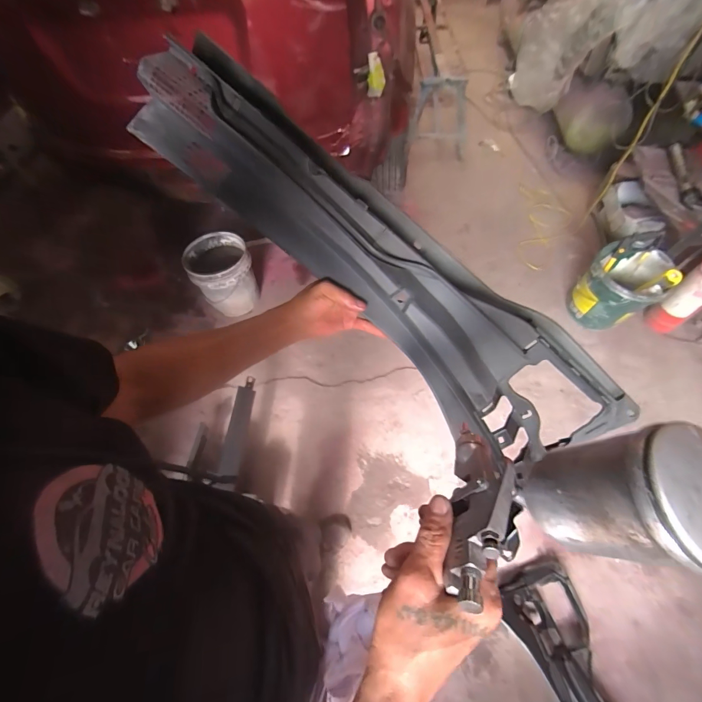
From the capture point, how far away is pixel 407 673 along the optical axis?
0.727ft

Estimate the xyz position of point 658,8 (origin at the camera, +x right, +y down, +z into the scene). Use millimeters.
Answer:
(1360, -1516, 1507)

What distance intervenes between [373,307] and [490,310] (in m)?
0.169

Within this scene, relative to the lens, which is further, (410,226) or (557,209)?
(557,209)

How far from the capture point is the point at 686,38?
1449mm

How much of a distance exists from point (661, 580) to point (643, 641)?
228 mm

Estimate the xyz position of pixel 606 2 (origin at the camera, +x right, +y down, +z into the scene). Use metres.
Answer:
(1.262, -1.726, 1.684)

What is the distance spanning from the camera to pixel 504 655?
1040 mm

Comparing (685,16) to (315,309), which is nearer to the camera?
(315,309)

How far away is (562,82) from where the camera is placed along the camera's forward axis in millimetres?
2000

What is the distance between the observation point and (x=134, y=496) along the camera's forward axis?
0.219 metres

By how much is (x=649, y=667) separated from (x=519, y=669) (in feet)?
1.144

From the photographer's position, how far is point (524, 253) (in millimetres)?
1798

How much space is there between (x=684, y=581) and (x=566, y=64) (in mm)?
2530

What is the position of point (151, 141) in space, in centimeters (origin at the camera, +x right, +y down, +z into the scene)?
(-28.2, -29.5, 48.1)

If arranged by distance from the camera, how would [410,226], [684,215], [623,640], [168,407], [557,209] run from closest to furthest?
[168,407] → [410,226] → [623,640] → [684,215] → [557,209]

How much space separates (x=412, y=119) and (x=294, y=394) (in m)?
2.036

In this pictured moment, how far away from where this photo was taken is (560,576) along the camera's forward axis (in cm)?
109.4

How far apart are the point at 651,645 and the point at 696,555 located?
1324mm

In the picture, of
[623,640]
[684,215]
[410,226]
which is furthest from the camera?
[684,215]

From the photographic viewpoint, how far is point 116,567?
0.614 feet

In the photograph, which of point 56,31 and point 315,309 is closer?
point 315,309

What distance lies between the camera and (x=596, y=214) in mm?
1851
